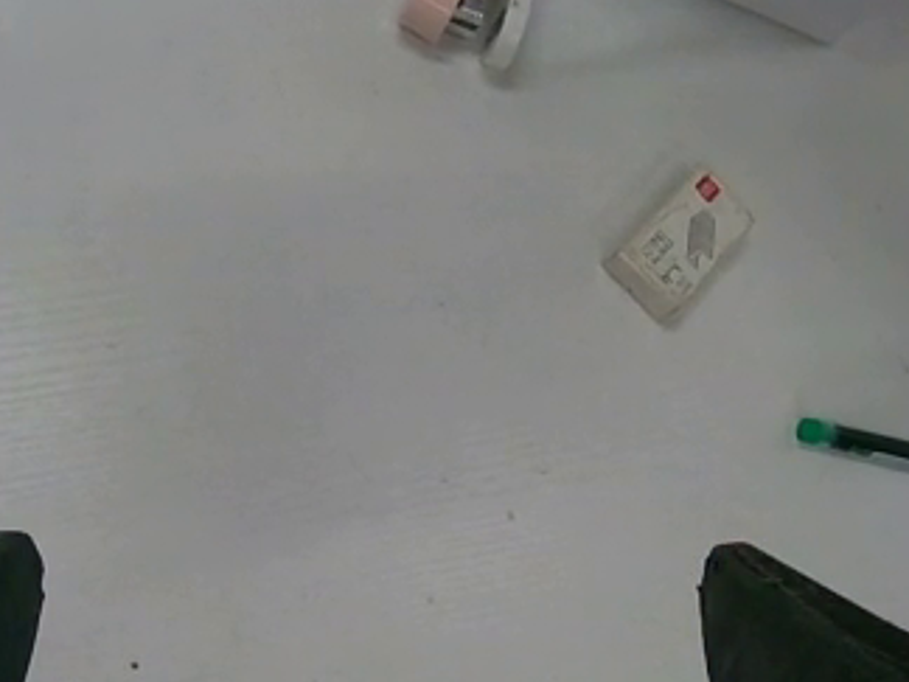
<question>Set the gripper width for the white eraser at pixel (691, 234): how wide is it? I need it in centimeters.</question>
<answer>approximately 2.9 cm</answer>
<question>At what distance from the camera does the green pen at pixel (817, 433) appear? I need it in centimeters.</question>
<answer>approximately 39.7 cm</answer>
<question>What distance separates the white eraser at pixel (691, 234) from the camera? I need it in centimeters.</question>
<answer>approximately 38.9 cm</answer>
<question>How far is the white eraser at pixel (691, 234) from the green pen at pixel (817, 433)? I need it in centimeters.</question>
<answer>approximately 8.6 cm</answer>
